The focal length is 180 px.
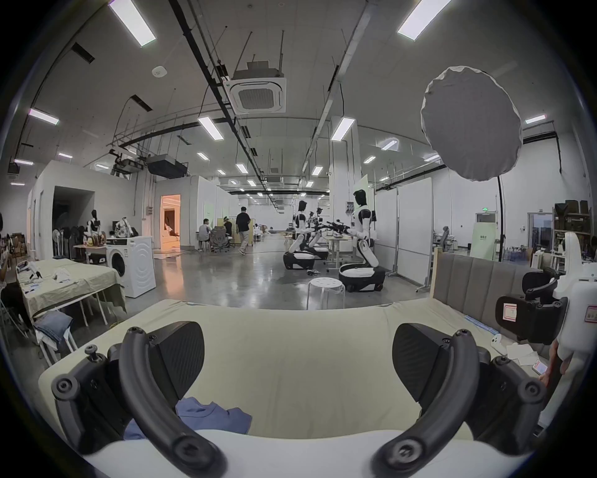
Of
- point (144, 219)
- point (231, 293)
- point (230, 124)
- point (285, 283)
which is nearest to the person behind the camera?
point (231, 293)

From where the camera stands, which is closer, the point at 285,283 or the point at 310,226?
the point at 285,283

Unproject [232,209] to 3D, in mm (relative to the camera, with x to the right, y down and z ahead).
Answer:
(-3046, -1408, 7721)

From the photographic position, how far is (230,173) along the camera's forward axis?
7.933 m

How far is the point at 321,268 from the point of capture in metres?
4.247

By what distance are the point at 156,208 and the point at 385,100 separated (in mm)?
9676

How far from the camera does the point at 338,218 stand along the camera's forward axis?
20.151 feet

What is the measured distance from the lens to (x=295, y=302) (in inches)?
91.04

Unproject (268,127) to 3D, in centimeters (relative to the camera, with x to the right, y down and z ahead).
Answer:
(-126.9, -466.0, 632.0)

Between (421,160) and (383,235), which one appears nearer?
(383,235)

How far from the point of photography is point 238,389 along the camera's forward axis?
0.406 metres

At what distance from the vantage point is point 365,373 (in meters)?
0.481

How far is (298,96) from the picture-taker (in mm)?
4420

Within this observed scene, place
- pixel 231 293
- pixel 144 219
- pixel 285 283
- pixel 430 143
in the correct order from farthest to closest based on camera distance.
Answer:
pixel 144 219, pixel 285 283, pixel 231 293, pixel 430 143

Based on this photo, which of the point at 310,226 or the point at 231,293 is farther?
the point at 310,226

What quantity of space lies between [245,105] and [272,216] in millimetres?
5471

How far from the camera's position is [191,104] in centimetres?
358.9

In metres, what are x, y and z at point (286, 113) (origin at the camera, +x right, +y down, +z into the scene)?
(-0.453, -4.679, 5.446)

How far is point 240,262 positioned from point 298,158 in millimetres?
6262

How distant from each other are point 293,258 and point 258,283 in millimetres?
1119

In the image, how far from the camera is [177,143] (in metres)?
6.082

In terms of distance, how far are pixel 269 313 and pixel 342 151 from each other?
21.456ft

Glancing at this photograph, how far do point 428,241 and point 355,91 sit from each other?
4.758m
